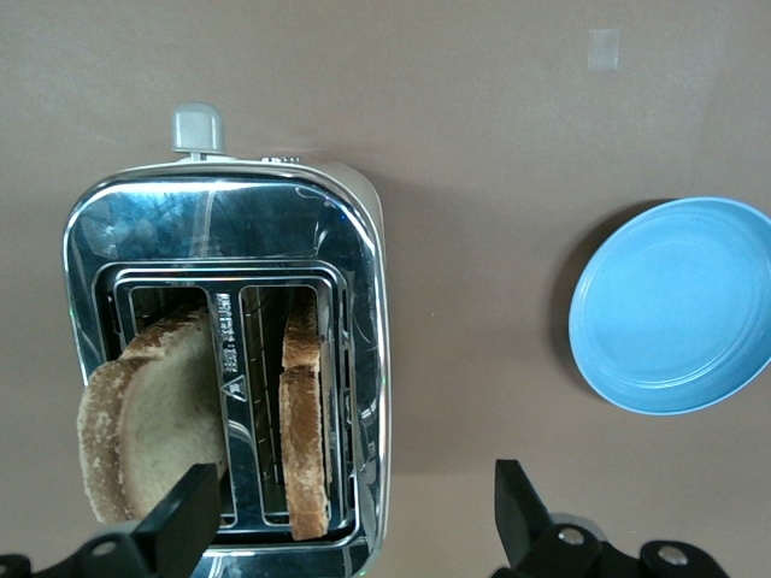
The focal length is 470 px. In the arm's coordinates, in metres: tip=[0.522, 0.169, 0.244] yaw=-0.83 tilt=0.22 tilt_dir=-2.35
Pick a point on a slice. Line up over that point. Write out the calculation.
Slice: at (298, 388)
Spot straight below the gripper: (367, 372)
Offset right in the image ≈ -0.029 m
Offset up in the image ≈ 0.009 m (measured parallel to the ground, though from here the point appears below the landing spot)
Image right, in the arm's axes = (cos(yaw), sin(yaw)) = (cos(-0.83), sin(-0.83)) = (0.675, -0.738)
Image up, in the arm's axes = (-sin(yaw), cos(yaw)) = (0.738, 0.675)
Move = offset right · image right + offset up · image up = -0.029 · (0.675, -0.738) + 0.009 · (0.738, 0.675) = (-0.013, 0.027) m
Goal = tip + move = (0.522, 0.169) + (-0.013, 0.027) = (0.509, 0.196) m
Length of the move = √((-0.013)² + 0.027²) = 0.030 m
Lined up to begin with (within 0.02 m)? 0.030 ≥ 0.02, so no
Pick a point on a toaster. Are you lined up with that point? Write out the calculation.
Toaster: at (212, 229)
Spot straight below the gripper: (367, 372)
Offset right in the image ≈ -0.067 m
Offset up in the image ≈ 0.075 m
Image right, in the arm's axes = (cos(yaw), sin(yaw)) = (cos(-0.83), sin(-0.83)) = (0.675, -0.738)
Image up, in the arm's axes = (-sin(yaw), cos(yaw)) = (0.738, 0.675)
Move = offset right · image right + offset up · image up = -0.067 · (0.675, -0.738) + 0.075 · (0.738, 0.675) = (0.010, 0.100) m
Goal = tip + move = (0.522, 0.169) + (0.010, 0.100) = (0.532, 0.269) m
Length of the move = √(0.010² + 0.100²) = 0.100 m
Lined up (within 0.02 m)? 0.100 ≥ 0.02, so no
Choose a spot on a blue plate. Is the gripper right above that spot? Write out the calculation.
Blue plate: at (670, 307)
Spot straight below the gripper: (367, 372)
Offset right in the image ≈ 0.266 m
Offset up in the image ≈ -0.034 m (measured parallel to the ground, though from here the point appears above the landing spot)
Image right, in the arm's axes = (cos(yaw), sin(yaw)) = (cos(-0.83), sin(-0.83)) = (0.675, -0.738)
Image up, in the arm's axes = (-sin(yaw), cos(yaw)) = (0.738, 0.675)
Move = offset right · image right + offset up · image up = 0.266 · (0.675, -0.738) + (-0.034) · (0.738, 0.675) = (0.154, -0.219) m
Goal = tip + move = (0.522, 0.169) + (0.154, -0.219) = (0.676, -0.050) m
Length of the move = √(0.154² + (-0.219)²) = 0.268 m
Lined up (within 0.02 m)? 0.268 ≥ 0.02, so no
